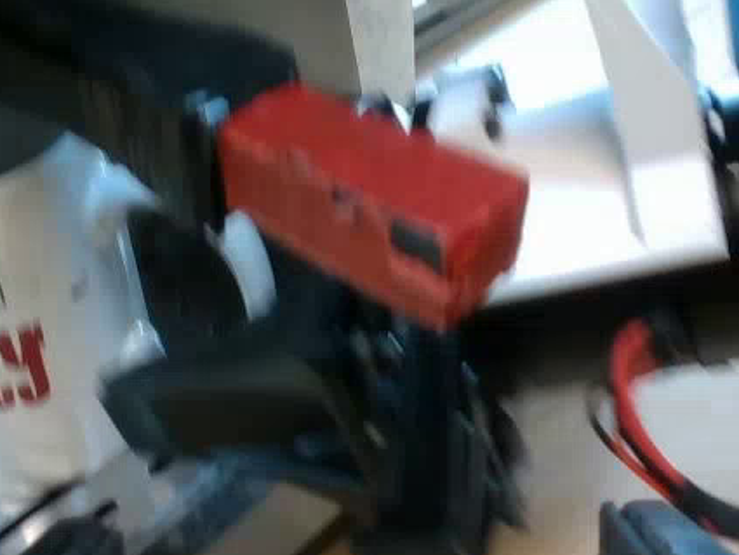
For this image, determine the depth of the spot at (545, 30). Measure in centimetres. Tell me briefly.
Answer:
The distance between the lens and the spot at (545, 30) is 63.5 centimetres.
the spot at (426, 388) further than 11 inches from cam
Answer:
nope
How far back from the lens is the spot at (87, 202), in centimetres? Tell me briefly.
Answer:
Measured from the camera, the spot at (87, 202) is 26.0 centimetres away.
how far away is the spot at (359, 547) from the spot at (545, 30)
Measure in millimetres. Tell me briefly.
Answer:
The distance of the spot at (545, 30) from the spot at (359, 547) is about 504 millimetres.
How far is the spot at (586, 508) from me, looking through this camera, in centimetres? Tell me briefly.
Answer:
The spot at (586, 508) has a depth from the camera of 34.9 centimetres.
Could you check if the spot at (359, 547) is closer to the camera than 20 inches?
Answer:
yep
